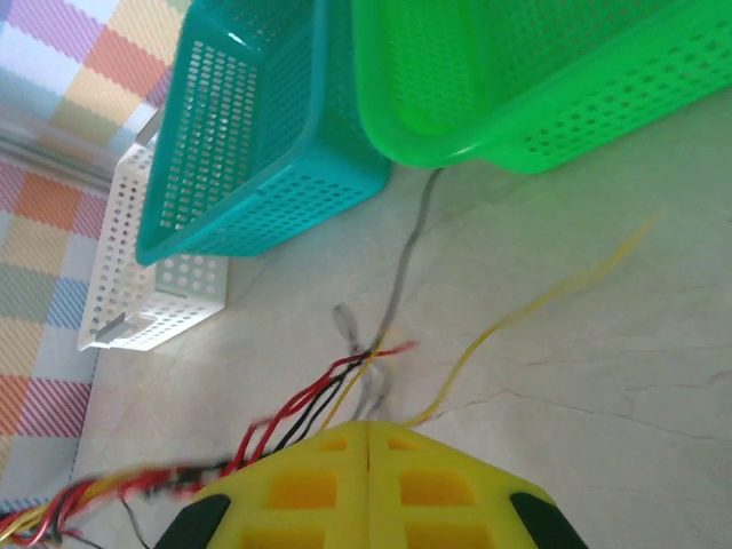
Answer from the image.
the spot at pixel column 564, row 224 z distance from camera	24.9 centimetres
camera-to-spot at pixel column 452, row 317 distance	28.3 centimetres
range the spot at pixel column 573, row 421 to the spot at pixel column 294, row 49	50.0 centimetres
